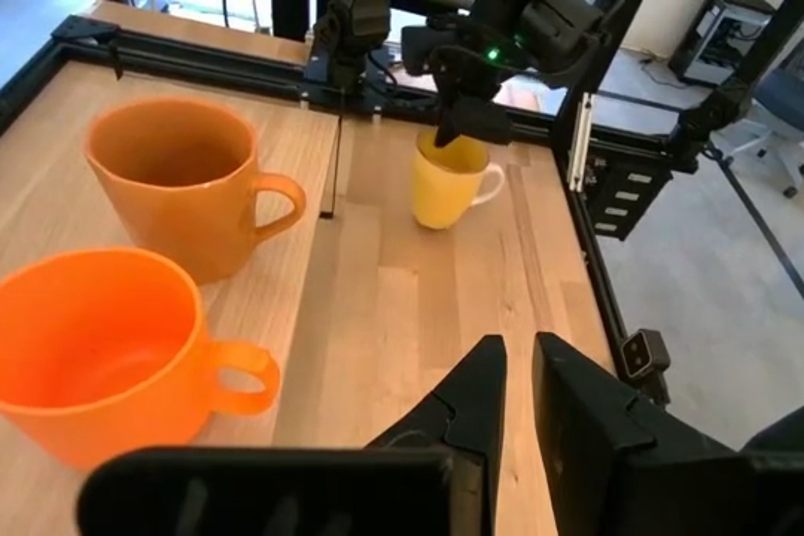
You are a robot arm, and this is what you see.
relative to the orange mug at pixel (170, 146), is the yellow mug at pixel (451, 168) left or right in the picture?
Right
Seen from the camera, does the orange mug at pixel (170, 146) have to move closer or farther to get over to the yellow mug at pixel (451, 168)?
Farther
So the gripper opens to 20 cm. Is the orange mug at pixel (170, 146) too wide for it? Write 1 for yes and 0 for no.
0
